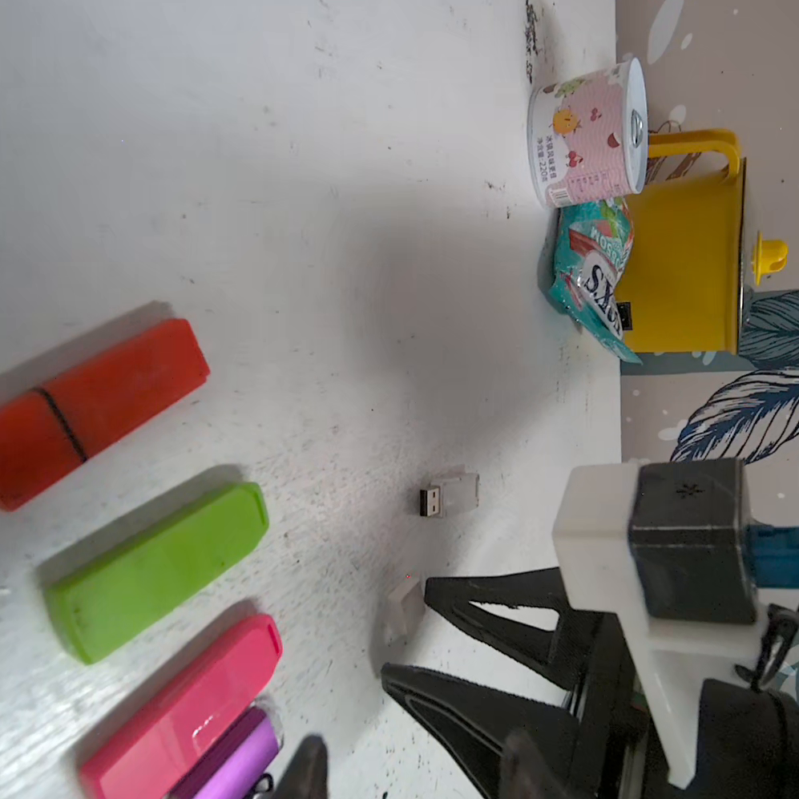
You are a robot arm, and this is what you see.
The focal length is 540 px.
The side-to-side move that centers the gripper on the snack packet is 5.4 in to the right.
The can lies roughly 14.3 in from the fingertips.
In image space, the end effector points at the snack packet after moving up.
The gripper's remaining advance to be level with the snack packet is 14.4 in.
